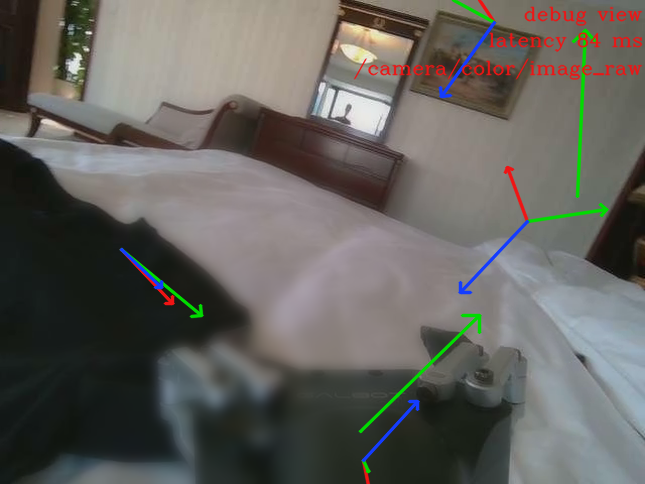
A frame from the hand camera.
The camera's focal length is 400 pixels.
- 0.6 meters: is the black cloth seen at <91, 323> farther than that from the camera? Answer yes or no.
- no
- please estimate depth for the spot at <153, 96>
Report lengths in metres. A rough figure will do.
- 3.8 meters
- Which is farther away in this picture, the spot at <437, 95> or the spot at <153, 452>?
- the spot at <437, 95>
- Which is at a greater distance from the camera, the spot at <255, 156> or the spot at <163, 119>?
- the spot at <163, 119>
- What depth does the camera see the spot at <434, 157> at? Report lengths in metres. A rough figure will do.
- 3.2 meters
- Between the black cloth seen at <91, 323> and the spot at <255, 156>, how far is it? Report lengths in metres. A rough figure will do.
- 2.9 meters
